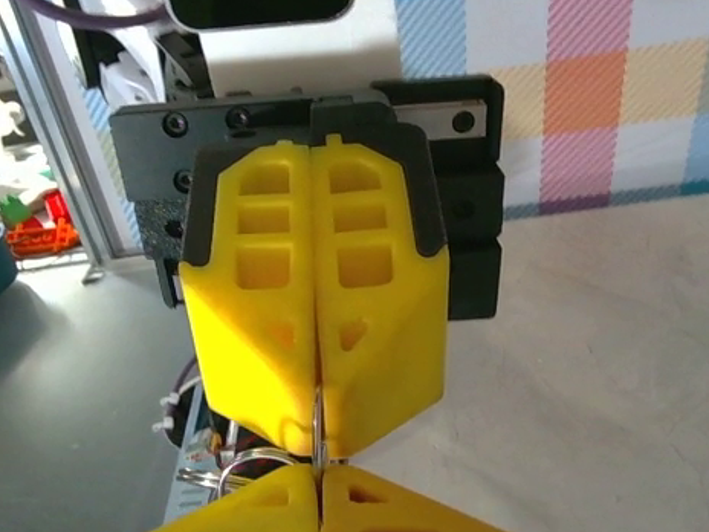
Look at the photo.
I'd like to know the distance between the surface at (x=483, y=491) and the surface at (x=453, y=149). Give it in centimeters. approximately 31.9 centimeters
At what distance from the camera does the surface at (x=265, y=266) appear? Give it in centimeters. approximately 11.0 centimeters
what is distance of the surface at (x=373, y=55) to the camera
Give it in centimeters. approximately 15.9 centimeters
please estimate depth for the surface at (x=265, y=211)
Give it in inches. approximately 4.6 inches
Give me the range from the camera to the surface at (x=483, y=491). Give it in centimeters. approximately 41.5 centimeters
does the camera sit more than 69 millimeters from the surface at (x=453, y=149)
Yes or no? yes
